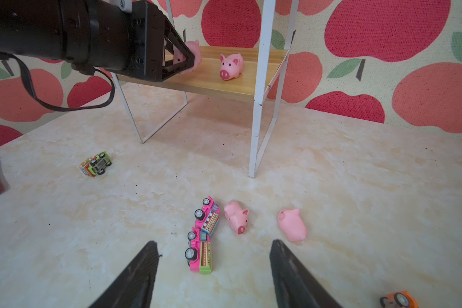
1. Should the gripper move to the right or to the left in order to pull away from the pink pig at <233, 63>?
Left.
2. Will the fingertips stop short of the pink pig if the gripper is pushed forward 10 cm? Write 1 for yes and 0 for no.
1
3. Where the pink truck at <206, 216> currently is, that's where the pink pig at <233, 63> should go; what's the move in the camera's left/right, up/down and forward/back directions? Report lengths in centimeters.
Left 3.9 cm, down 21.4 cm, forward 0.4 cm.
